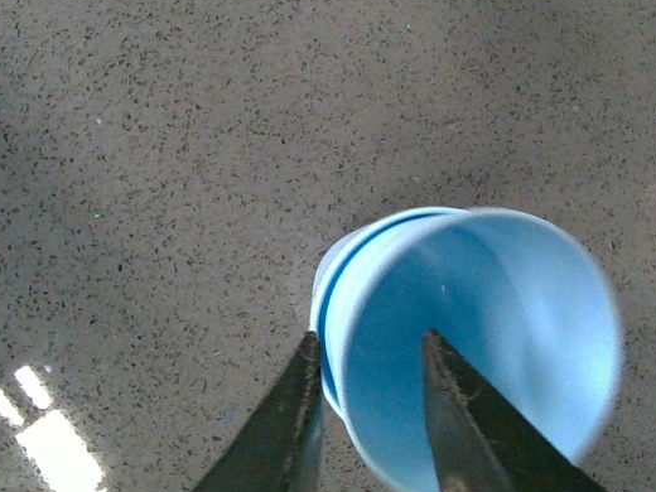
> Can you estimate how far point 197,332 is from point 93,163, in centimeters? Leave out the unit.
8.6
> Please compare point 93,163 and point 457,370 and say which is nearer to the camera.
point 457,370
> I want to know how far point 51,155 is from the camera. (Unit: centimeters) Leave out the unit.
21.3
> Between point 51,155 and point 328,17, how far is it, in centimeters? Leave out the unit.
13.9
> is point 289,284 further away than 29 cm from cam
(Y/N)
N
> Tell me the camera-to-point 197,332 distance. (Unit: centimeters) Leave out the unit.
22.1
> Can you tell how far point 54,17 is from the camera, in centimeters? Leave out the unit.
21.4
